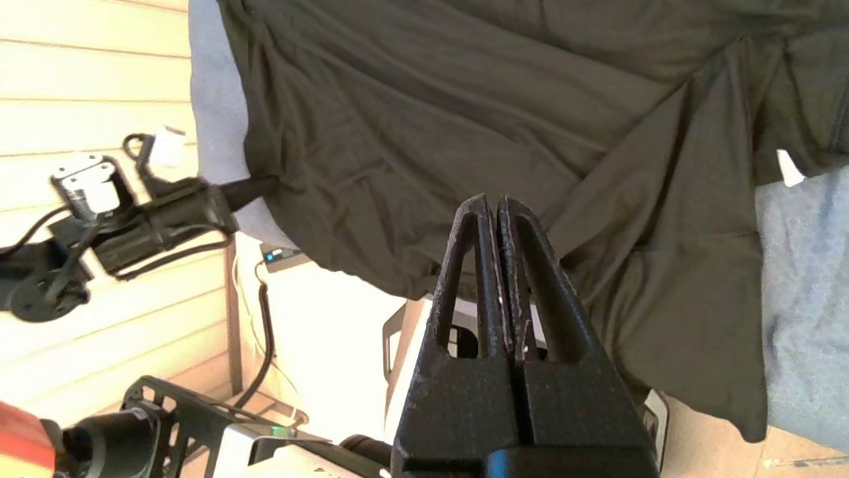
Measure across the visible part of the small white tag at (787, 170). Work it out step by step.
True span ≈ 2.5 cm
Edges: (777, 155), (797, 184)
Span in the image = √((797 - 777)² + (184 - 155)²) = 35 px
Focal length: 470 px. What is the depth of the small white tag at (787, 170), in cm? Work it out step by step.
Distance = focal length × true span / span in the image = 470 × 2.5 / 35 = 33.6 cm
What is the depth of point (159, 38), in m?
1.267
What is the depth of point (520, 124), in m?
0.434
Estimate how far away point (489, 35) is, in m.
0.424
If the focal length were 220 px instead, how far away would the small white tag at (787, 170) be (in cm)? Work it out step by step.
Distance = focal length × true span / span in the image = 220 × 2.5 / 35 = 15.7 cm
